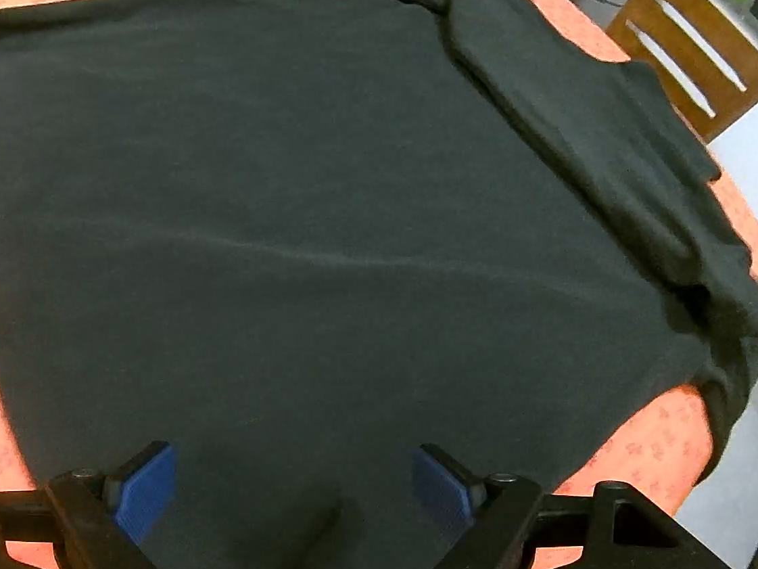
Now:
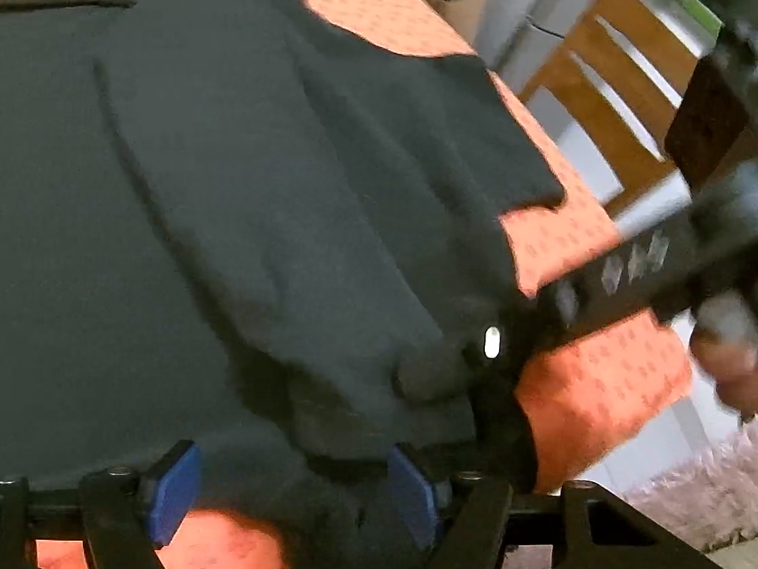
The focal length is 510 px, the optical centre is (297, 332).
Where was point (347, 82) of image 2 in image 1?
[597, 88]
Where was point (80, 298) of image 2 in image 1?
[578, 256]
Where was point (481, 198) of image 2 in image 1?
[699, 179]
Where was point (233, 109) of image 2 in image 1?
[578, 114]
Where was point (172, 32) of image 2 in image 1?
[495, 39]
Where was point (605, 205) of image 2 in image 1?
hidden
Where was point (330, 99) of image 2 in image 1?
[604, 105]
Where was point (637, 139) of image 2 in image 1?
[691, 97]
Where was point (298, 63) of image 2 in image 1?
[576, 74]
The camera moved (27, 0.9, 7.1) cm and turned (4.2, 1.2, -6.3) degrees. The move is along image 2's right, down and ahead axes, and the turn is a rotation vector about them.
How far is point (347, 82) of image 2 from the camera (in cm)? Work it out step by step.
Match in image 1: (597, 88)
Lens distortion: too large to triangulate
Estimated depth ≈ 34.1 cm
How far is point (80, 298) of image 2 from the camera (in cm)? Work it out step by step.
Match in image 1: (578, 256)
Lens distortion: too large to triangulate
Estimated depth ≈ 21.5 cm
